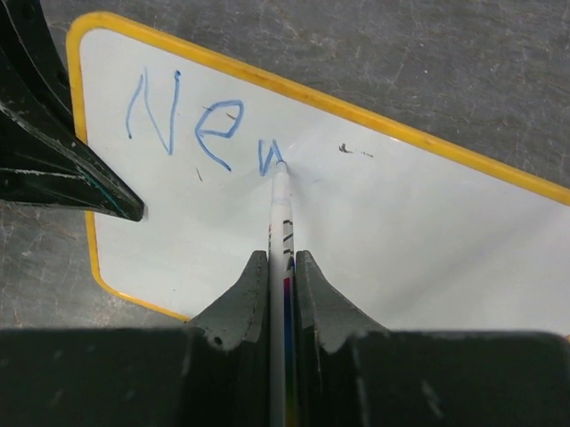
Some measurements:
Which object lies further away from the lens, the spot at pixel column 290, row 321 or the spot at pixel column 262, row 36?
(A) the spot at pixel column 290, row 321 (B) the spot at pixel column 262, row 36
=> (B) the spot at pixel column 262, row 36
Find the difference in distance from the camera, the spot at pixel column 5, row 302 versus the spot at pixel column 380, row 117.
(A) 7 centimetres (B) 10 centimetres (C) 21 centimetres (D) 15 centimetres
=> (D) 15 centimetres
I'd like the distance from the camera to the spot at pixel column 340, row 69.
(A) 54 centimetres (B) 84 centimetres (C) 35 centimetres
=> (C) 35 centimetres
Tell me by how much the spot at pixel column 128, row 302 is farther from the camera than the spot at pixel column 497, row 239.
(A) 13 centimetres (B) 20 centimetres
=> (A) 13 centimetres
